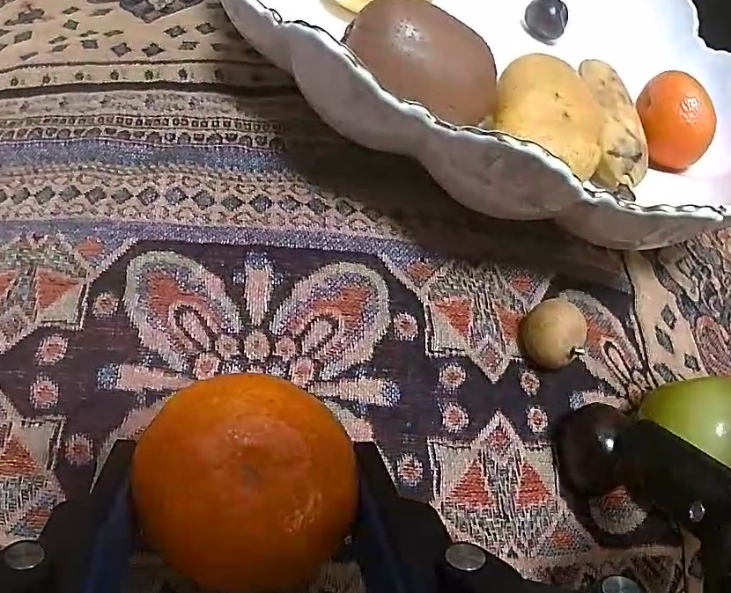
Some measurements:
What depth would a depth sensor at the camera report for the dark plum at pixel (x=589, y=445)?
~15.1 centimetres

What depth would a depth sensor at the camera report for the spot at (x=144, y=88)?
~20.8 centimetres

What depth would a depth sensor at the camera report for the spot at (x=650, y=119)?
~22.3 centimetres

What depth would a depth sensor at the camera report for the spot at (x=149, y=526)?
~8.8 centimetres

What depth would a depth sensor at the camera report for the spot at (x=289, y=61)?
~16.5 centimetres

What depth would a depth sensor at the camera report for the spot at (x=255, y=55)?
~23.2 centimetres

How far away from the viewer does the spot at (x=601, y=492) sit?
~15.3 centimetres

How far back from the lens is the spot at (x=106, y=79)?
~20.8 centimetres

